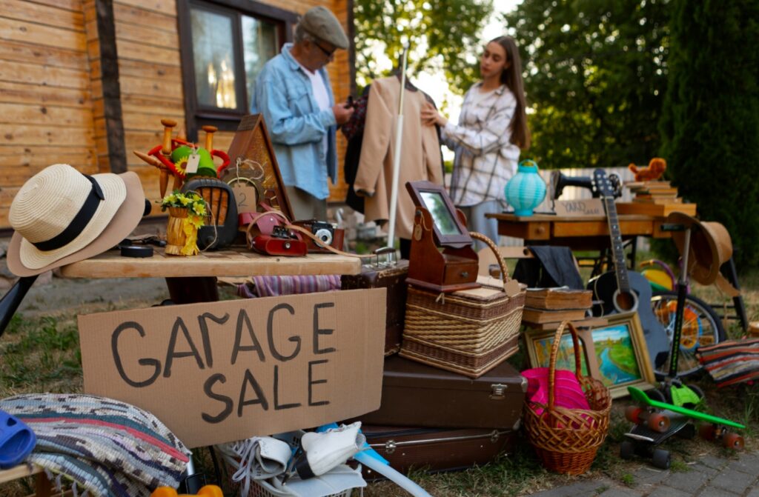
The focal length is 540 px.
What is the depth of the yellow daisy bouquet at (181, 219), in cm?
153.3
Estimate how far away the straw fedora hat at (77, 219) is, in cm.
138.8
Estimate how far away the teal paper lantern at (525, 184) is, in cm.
318.6
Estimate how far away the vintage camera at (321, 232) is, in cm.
185.1
